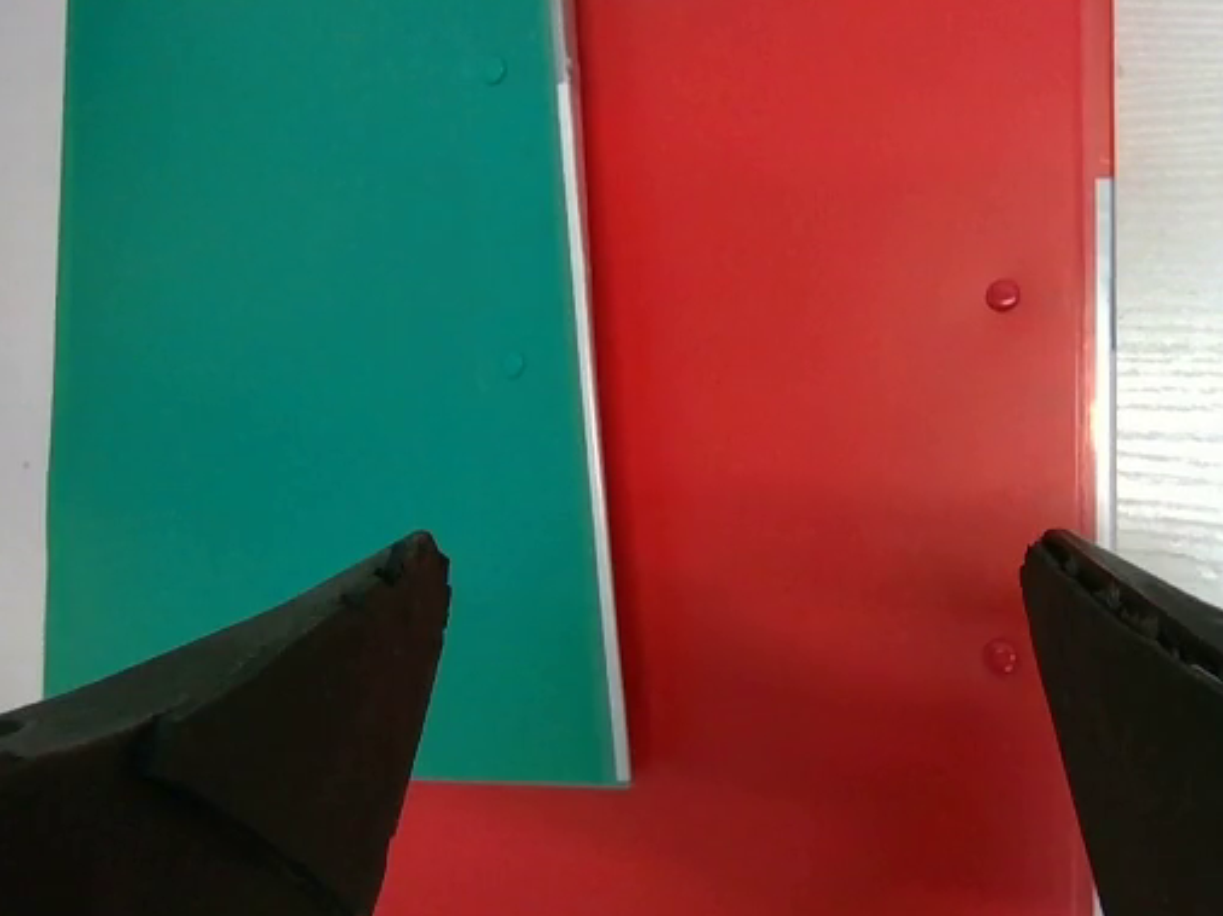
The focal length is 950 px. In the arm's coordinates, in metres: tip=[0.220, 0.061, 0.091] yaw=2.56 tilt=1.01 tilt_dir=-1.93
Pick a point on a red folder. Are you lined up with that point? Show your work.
Red folder: pixel (847, 93)
Where the gripper would land if lowered vertically: (861, 540)
Offset right in the image ≈ -0.001 m
Offset up in the image ≈ 0.116 m
Image right, in the arm's axes = (cos(yaw), sin(yaw)) = (cos(2.56), sin(2.56)) = (-0.836, 0.549)
Image up, in the arm's axes = (-sin(yaw), cos(yaw)) = (-0.549, -0.836)
Move = offset right × image right + offset up × image up = -0.001 × (-0.836, 0.549) + 0.116 × (-0.549, -0.836) = (-0.063, -0.098) m
New position = tip + move = (0.220, 0.061) + (-0.063, -0.098) = (0.157, -0.037) m
Length of the move = √((-0.063)² + (-0.098)²) = 0.117 m
Lined up (within 0.02 m)? 0.117 ≥ 0.02, so no
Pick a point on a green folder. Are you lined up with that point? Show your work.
Green folder: pixel (327, 351)
Where the gripper would land if lowered vertically: (861, 540)
Offset right in the image ≈ -0.167 m
Offset up in the image ≈ 0.059 m
Image right, in the arm's axes = (cos(yaw), sin(yaw)) = (cos(2.56), sin(2.56)) = (-0.836, 0.549)
Image up, in the arm's axes = (-sin(yaw), cos(yaw)) = (-0.549, -0.836)
Move = offset right × image right + offset up × image up = -0.167 × (-0.836, 0.549) + 0.059 × (-0.549, -0.836) = (0.107, -0.141) m
New position = tip + move = (0.220, 0.061) + (0.107, -0.141) = (0.327, -0.080) m
Length of the move = √(0.107² + (-0.141)²) = 0.177 m
Lined up (within 0.02 m)? 0.177 ≥ 0.02, so no
